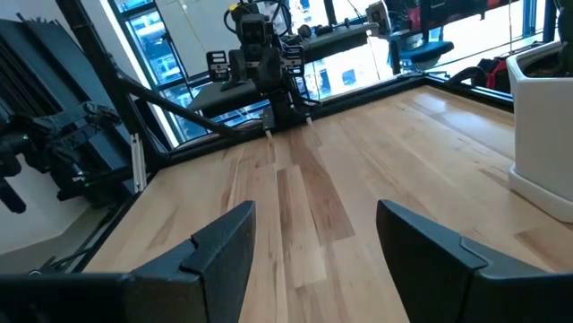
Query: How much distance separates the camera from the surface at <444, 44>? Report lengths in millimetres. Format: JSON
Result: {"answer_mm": 2833}
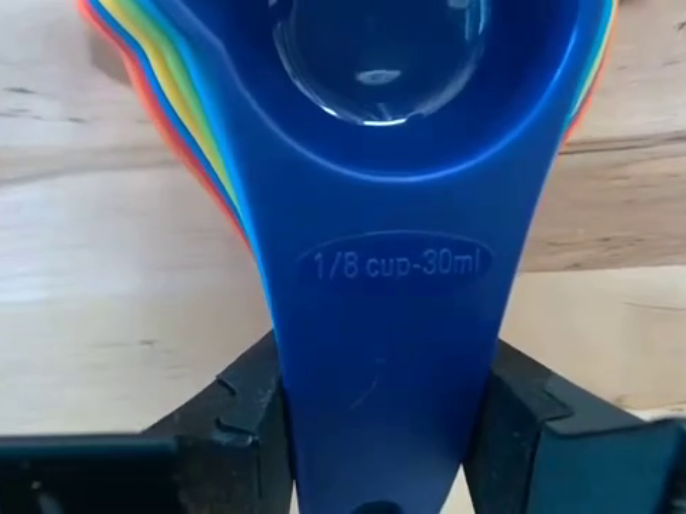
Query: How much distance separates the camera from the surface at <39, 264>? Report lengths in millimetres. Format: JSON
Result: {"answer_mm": 131}
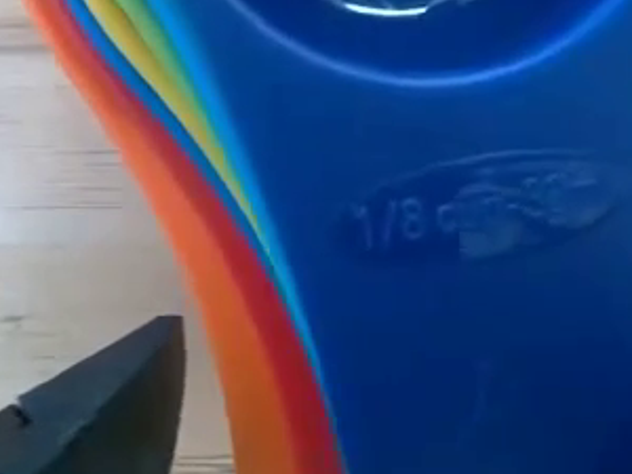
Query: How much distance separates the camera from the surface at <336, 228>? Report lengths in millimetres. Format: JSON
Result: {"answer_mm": 67}
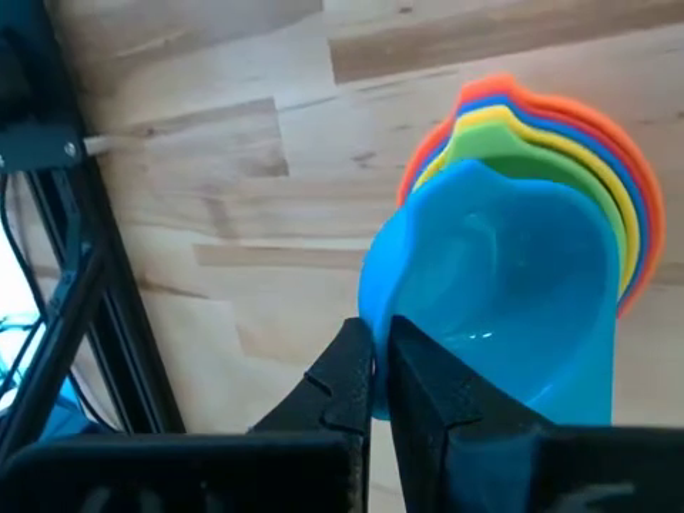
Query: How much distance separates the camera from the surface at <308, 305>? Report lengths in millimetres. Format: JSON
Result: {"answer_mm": 296}
